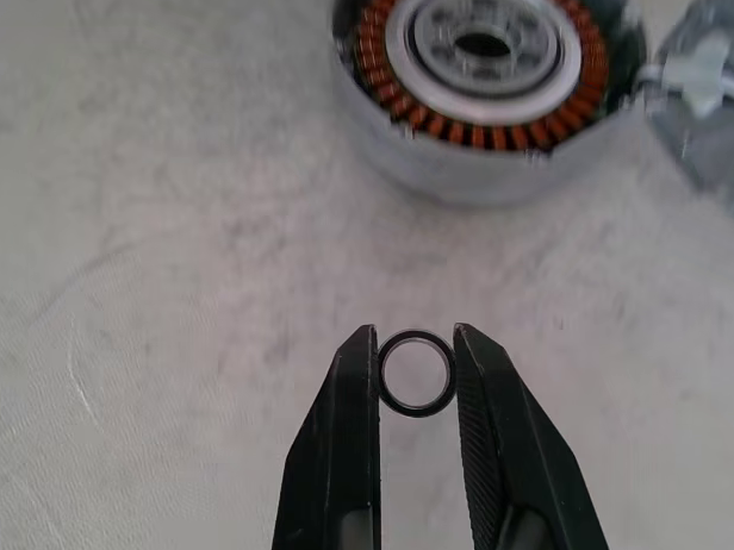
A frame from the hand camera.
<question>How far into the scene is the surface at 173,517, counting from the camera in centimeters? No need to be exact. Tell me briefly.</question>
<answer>Around 11 centimetres.</answer>
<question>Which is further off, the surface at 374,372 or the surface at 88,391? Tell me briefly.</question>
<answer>The surface at 88,391 is farther.</answer>
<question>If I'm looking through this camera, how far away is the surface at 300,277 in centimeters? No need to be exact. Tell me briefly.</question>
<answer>It's roughly 14 centimetres from the lens.</answer>
